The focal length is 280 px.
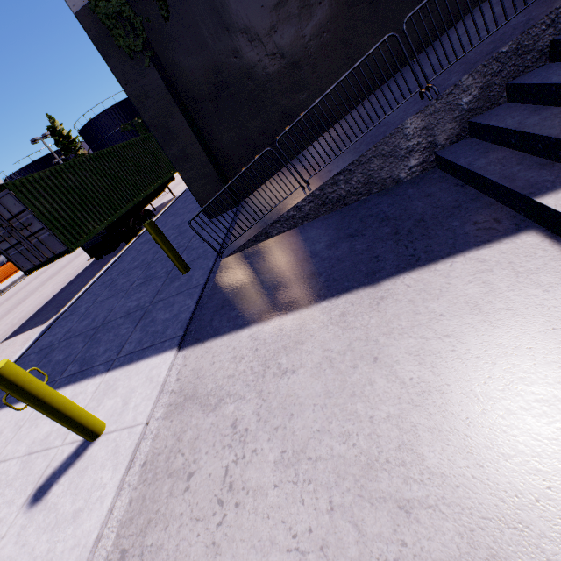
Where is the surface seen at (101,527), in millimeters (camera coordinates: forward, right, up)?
(2189, -1399, -1926)

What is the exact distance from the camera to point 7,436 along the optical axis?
153 inches

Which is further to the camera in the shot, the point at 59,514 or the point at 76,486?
the point at 76,486

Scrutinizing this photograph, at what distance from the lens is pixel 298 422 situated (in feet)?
7.12

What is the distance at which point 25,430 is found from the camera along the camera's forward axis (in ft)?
12.4

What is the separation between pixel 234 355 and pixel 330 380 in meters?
1.21

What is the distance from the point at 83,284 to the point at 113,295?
496 centimetres

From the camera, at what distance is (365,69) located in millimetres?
6531

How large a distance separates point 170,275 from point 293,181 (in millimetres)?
3304

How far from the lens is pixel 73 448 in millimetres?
3066

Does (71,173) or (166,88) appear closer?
(166,88)

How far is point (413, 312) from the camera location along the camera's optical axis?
2.48 meters

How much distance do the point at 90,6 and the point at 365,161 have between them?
631cm

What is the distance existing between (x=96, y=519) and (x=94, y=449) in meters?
0.81

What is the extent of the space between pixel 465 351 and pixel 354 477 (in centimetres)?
115

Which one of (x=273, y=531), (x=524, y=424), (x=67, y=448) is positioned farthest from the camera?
(x=67, y=448)

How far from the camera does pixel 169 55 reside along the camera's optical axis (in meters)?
6.48

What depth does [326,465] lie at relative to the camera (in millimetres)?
1849

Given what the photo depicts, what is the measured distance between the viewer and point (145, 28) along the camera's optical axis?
6.22 meters

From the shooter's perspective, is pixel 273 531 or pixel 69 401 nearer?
pixel 273 531

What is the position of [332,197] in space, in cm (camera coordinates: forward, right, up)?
(474, 88, 140)

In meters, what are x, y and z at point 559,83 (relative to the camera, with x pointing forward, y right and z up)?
(3.04, 3.02, 2.13)

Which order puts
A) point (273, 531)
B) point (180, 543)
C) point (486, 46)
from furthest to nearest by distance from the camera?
1. point (486, 46)
2. point (180, 543)
3. point (273, 531)
